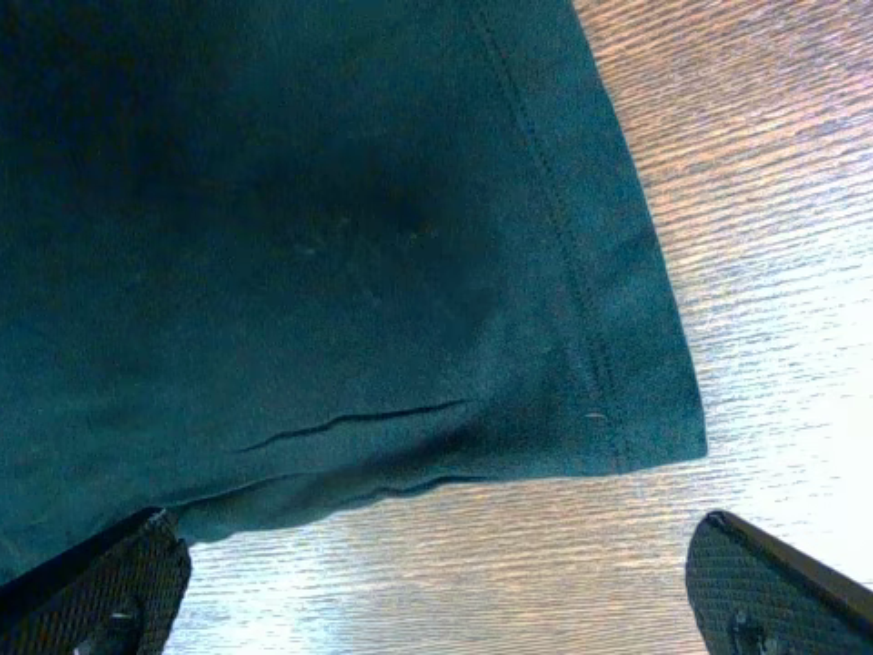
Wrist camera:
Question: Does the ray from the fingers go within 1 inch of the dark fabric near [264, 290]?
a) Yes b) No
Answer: b

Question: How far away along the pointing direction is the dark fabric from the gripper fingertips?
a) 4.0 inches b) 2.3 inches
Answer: a

